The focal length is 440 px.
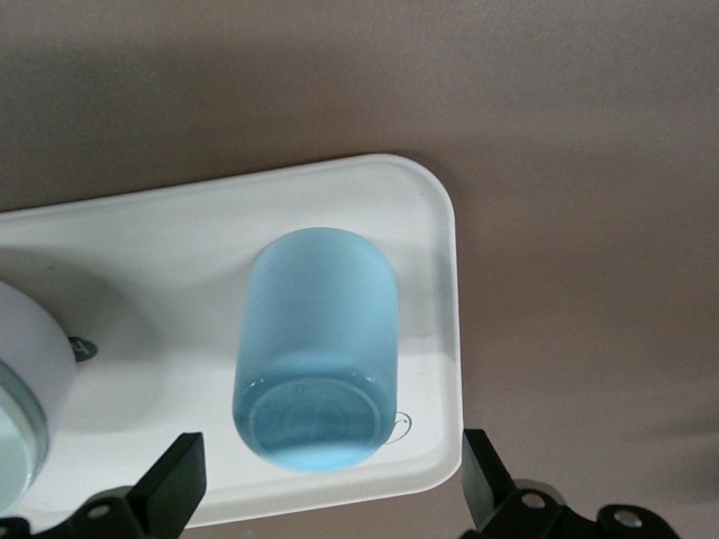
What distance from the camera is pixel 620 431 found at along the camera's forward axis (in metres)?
0.292

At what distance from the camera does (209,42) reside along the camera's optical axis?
170 mm

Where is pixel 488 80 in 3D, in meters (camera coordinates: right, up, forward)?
(0.053, 0.082, 0.183)

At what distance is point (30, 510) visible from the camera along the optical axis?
28.6 cm

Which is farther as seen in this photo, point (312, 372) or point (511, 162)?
point (511, 162)

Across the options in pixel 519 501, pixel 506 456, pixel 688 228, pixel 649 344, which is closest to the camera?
pixel 519 501

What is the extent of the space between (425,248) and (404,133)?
0.185 ft

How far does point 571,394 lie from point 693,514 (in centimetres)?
18.7

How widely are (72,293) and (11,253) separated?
1.21 inches

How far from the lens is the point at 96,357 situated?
0.763ft

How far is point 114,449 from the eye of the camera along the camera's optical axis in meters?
0.266

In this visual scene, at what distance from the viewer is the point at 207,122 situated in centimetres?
18.4

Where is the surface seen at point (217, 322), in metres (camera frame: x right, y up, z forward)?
(-0.076, -0.025, 0.228)

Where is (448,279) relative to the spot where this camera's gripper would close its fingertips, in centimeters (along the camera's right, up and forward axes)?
(5.4, 6.0, 6.0)

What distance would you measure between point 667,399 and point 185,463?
29.4cm

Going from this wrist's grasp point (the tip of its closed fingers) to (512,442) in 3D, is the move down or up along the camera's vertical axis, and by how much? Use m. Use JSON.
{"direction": "down", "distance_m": 0.051}

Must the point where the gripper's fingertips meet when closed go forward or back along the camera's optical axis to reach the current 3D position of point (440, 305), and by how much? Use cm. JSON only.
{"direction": "forward", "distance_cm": 6.7}

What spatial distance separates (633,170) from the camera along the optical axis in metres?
0.206

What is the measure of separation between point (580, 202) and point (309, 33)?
0.482ft

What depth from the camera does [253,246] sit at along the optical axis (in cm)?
21.0

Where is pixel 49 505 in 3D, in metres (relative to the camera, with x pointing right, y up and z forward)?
(-0.207, -0.153, 0.286)

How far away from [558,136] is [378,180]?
8.4cm

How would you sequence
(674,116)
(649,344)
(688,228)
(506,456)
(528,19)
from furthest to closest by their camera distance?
(506,456) → (649,344) → (688,228) → (674,116) → (528,19)

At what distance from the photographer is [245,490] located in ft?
0.957

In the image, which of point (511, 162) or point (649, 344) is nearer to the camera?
point (511, 162)

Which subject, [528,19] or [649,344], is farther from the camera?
[649,344]

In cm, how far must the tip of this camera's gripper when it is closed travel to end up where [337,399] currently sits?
3.6
